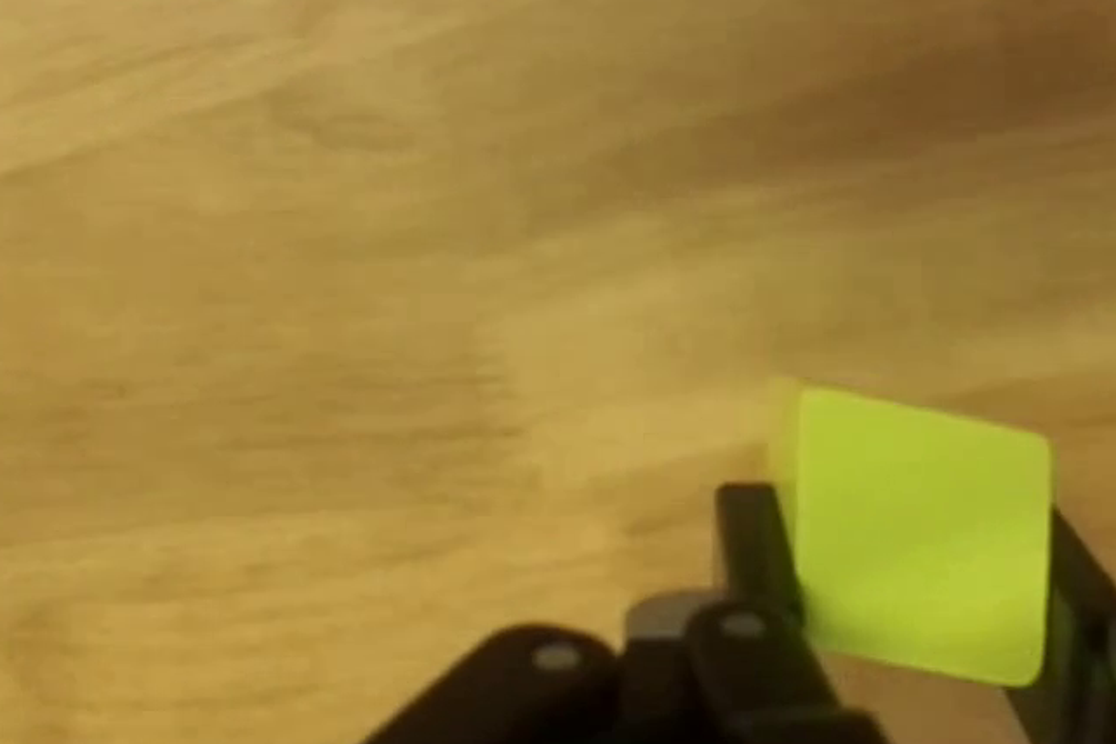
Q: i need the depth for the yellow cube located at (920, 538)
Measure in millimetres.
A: 146 mm
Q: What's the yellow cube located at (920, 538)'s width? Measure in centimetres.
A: 3.1 cm
